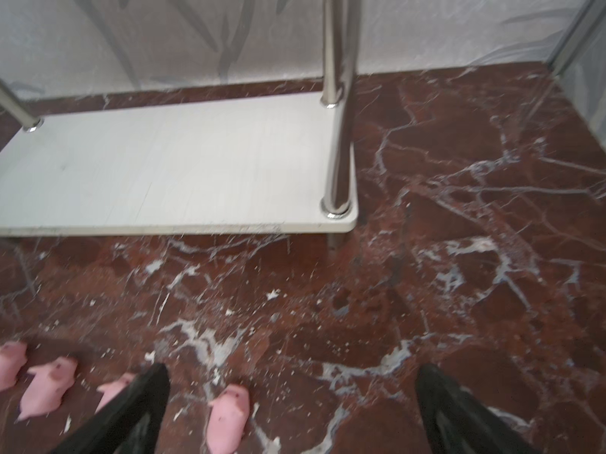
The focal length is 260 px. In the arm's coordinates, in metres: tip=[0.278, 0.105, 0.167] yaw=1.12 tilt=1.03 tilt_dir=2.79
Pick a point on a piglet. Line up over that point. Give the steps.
Piglet: at (229, 415)
Where the gripper would land: (314, 389)
Error right in the image ≈ -0.070 m
Error up in the image ≈ -0.017 m
Image right, in the arm's axes = (cos(yaw), sin(yaw)) = (cos(1.12), sin(1.12)) = (0.436, 0.900)
Image up, in the arm's axes = (-sin(yaw), cos(yaw)) = (-0.900, 0.436)
Move = error right × image right + error up × image up = -0.070 × (0.436, 0.900) + (-0.017) × (-0.900, 0.436) = (-0.015, -0.070) m
Goal = tip + move = (0.278, 0.105) + (-0.015, -0.070) = (0.263, 0.035) m
Distance to move = √((-0.015)² + (-0.070)²) = 0.072 m
Lined up before the move (within 0.02 m)? 0.072 ≥ 0.02, so no
